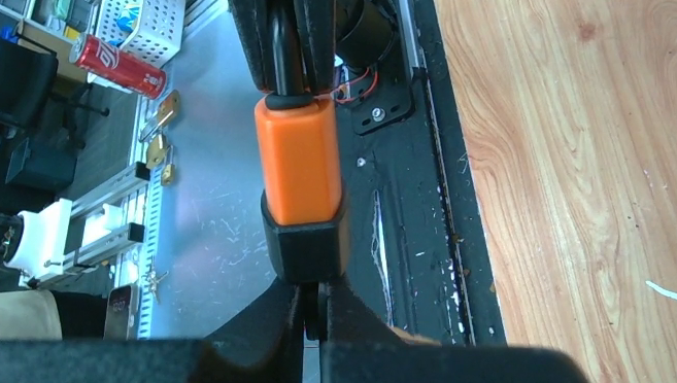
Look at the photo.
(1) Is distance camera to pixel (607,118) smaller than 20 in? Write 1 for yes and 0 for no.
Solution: 1
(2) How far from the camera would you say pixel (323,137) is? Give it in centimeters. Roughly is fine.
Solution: It's roughly 10 cm from the lens.
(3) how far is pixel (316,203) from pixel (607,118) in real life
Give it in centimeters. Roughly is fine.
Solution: Roughly 31 cm.
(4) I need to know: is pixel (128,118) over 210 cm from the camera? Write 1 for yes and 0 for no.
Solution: 1
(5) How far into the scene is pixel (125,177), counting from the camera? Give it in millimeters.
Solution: That's 757 mm.
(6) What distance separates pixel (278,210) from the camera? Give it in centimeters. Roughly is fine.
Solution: Its depth is about 11 cm.
